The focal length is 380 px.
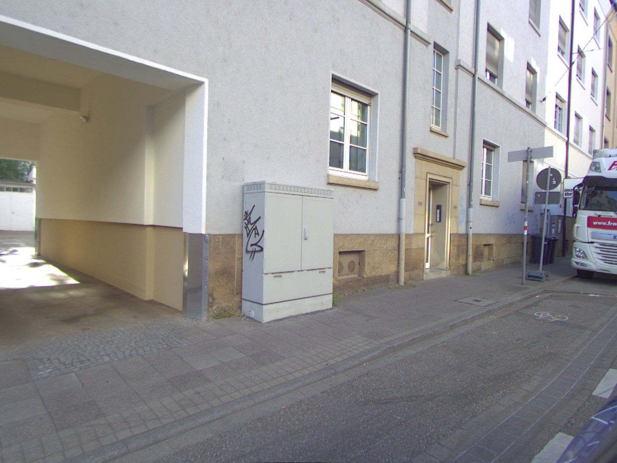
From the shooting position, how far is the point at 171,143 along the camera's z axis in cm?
569

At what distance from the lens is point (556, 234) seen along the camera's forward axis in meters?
15.1

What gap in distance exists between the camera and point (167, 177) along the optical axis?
579cm

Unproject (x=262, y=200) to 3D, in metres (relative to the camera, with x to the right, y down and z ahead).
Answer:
(-0.63, -0.41, 5.19)

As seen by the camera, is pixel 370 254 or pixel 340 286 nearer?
pixel 340 286

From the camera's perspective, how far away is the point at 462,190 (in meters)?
10.5

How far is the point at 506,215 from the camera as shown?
1306 centimetres

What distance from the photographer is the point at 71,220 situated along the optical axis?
31.5ft

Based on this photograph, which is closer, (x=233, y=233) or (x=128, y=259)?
(x=233, y=233)

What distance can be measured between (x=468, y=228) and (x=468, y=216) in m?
0.31

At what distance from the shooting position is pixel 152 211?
20.3ft

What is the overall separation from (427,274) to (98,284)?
718cm

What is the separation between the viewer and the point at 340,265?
7.31m

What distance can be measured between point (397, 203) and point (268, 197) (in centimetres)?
408

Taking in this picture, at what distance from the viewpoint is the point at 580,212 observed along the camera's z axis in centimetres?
1114

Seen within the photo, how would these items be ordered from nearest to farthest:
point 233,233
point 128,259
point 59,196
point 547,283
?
point 233,233 < point 128,259 < point 547,283 < point 59,196

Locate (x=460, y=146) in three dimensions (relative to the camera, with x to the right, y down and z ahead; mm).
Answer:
(4072, -2196, 10387)

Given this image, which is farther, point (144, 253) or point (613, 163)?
point (613, 163)

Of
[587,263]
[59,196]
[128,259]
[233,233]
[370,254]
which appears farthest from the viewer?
[587,263]

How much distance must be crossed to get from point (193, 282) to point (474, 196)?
28.3 feet

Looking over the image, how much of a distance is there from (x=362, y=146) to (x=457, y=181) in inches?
154

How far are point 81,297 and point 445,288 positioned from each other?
687 cm

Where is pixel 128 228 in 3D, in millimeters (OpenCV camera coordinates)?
(-3234, -45, 6805)
